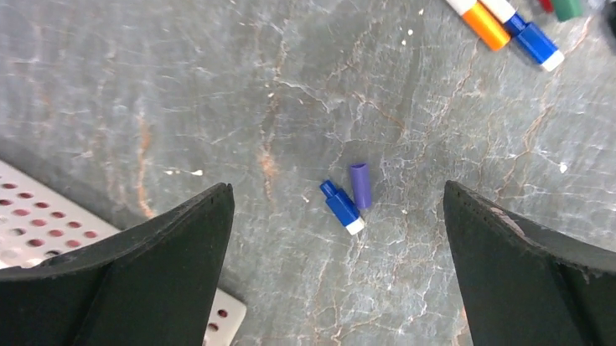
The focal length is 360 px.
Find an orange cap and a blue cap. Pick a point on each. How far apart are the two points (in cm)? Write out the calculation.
Orange cap: pixel (478, 17), depth ≈ 21.2 cm
Blue cap: pixel (532, 39), depth ≈ 20.8 cm
Gap across the image ≈ 3.3 cm
Depth gap = 21.2 − 20.8 = 0.4 cm
Total distance = √(gap across the image² + depth gap²) = √(3.3² + 0.4²) = 3.3 cm
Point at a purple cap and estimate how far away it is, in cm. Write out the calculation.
Position in the image: (359, 169)
Opposite edges: (358, 163), (363, 208)
Span in pixels = √((363 − 358)² + (208 − 163)²) = 45 px
Actual span ≈ 3.2 cm
Depth = focal length × actual span / span in pixels = 360 × 3.2 / 45 = 25.6 cm
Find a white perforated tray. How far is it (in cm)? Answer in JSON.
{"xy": [36, 226], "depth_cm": 25.6}
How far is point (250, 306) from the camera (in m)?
0.295
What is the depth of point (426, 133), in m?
0.242
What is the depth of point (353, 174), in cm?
24.8
